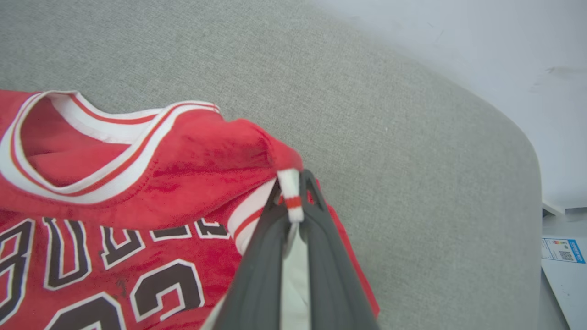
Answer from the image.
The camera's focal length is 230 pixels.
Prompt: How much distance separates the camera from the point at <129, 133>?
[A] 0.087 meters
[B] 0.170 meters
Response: B

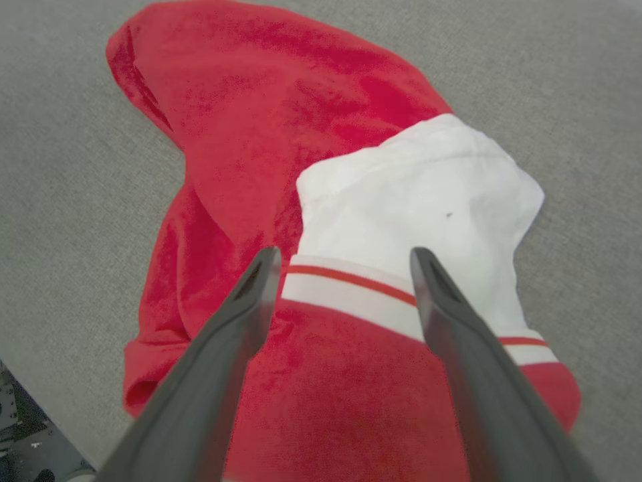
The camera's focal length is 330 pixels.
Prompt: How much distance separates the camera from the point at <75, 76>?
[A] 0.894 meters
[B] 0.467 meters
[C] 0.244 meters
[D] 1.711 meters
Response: C

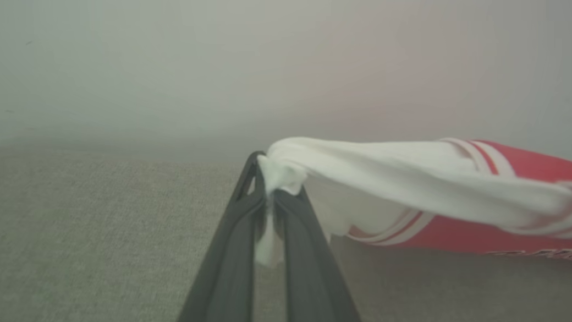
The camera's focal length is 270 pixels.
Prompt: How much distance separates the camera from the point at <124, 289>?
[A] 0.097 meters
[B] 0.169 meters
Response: B

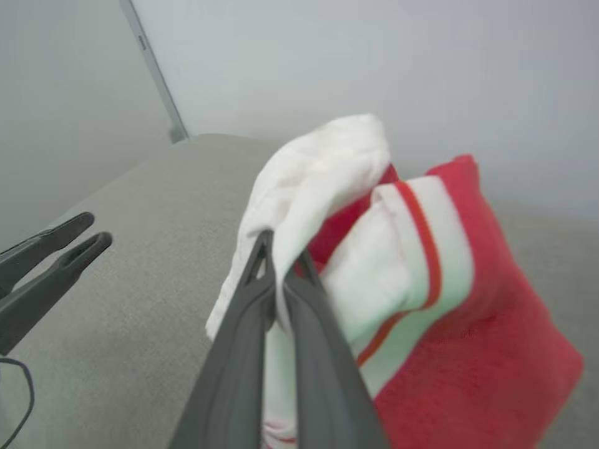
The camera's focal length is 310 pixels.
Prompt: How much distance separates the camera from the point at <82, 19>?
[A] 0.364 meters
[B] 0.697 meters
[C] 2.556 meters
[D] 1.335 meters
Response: B

